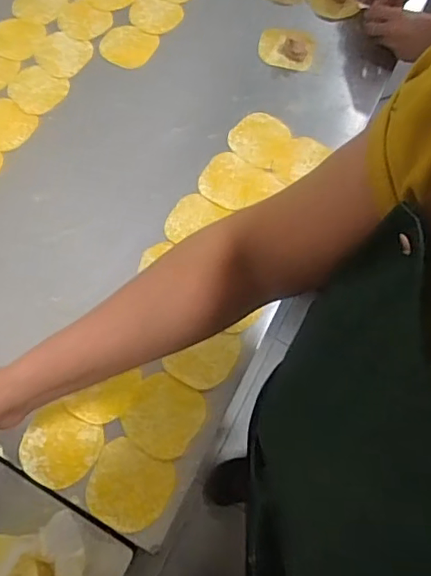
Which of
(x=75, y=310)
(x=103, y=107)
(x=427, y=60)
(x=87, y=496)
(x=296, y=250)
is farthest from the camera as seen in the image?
(x=103, y=107)

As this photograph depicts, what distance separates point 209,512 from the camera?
1349 millimetres

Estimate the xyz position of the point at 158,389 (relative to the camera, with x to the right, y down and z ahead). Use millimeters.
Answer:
(-62, 106, 597)

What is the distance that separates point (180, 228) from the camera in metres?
0.662

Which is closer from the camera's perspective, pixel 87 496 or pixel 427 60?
pixel 427 60

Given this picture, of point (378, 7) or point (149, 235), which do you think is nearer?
point (149, 235)

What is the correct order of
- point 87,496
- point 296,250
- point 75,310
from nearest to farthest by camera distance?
point 296,250 → point 87,496 → point 75,310

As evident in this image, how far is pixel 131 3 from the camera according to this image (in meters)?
0.782

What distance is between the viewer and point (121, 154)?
70.0cm

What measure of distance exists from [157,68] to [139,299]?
458 mm

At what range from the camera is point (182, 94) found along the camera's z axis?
0.733 m

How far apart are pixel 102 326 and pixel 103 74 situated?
0.456 metres

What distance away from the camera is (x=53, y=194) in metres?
0.670

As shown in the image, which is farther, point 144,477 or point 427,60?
point 144,477

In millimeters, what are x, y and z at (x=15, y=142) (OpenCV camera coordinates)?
(-265, -193, 690)

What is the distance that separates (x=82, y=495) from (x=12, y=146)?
17.04 inches

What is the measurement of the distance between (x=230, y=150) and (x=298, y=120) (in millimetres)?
107

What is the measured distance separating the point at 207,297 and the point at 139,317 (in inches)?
2.12

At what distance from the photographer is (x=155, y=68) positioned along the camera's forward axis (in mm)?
742

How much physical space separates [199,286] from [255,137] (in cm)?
37.2

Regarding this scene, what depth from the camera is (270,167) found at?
702 mm

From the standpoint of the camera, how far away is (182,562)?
4.394 feet

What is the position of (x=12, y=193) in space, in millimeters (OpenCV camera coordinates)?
(-257, -119, 666)
